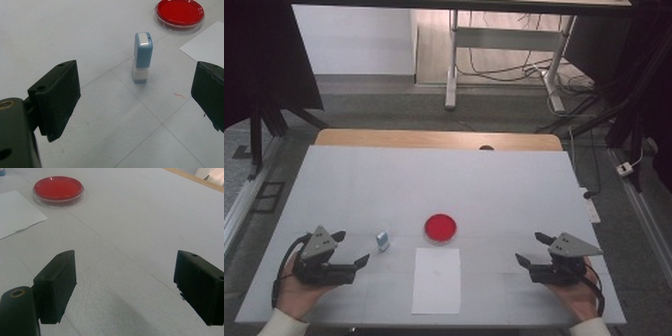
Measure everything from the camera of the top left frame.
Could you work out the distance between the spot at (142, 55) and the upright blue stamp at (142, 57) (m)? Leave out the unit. 0.004
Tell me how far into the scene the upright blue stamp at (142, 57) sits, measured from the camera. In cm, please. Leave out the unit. 14.7
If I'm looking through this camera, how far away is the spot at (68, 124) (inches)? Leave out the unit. 6.5
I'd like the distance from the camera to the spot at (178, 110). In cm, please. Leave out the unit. 16.3
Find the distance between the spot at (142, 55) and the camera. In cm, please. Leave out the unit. 14.5
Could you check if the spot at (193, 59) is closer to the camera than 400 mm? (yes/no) Yes.
